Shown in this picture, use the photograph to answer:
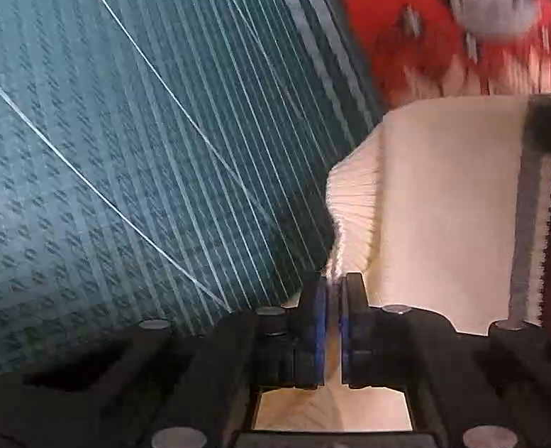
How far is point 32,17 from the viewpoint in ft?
0.74

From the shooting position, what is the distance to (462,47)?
1.272 ft

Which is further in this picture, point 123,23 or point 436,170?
point 123,23

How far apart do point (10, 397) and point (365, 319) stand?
0.07 m

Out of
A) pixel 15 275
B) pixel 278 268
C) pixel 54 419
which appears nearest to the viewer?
pixel 54 419

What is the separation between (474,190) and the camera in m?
0.20

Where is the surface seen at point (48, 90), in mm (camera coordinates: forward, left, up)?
(225, 107, 59)

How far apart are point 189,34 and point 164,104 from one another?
0.05 metres

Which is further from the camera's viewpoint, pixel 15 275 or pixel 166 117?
pixel 166 117

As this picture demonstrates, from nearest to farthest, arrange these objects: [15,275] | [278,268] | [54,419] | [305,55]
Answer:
1. [54,419]
2. [15,275]
3. [278,268]
4. [305,55]

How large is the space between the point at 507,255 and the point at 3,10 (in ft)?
0.85

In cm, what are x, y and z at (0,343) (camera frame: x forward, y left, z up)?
(19.3, 11.4, -5.1)

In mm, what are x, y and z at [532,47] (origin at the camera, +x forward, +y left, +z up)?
(447, -247, 167)

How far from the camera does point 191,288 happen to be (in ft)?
0.79

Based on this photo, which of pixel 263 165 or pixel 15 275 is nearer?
pixel 15 275

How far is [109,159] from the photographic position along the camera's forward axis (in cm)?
23.5

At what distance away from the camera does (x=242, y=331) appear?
0.10 metres

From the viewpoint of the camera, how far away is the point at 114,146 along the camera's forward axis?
237 millimetres

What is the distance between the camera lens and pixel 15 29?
0.726 feet

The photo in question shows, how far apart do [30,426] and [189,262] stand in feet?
0.59

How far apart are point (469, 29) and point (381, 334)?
36.4cm

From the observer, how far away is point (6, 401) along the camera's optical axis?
68 mm

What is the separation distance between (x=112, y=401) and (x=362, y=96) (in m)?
0.28
